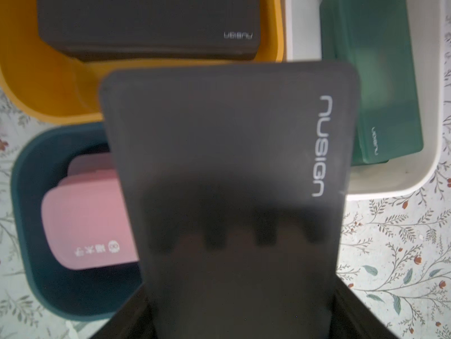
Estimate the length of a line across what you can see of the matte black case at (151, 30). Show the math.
Physical size ≈ 18.6 cm
Endpoints: (38, 30), (259, 30)
Apparent size = 259 - 38 = 221 px
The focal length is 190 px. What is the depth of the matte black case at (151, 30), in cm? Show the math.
Distance = focal length × physical size / apparent size = 190 × 18.6 / 221 = 16.0 cm
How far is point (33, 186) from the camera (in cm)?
16.9
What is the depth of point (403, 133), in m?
0.197
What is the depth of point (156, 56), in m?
0.182
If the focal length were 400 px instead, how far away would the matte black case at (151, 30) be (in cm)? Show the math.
Distance = focal length × physical size / apparent size = 400 × 18.6 / 221 = 33.7 cm
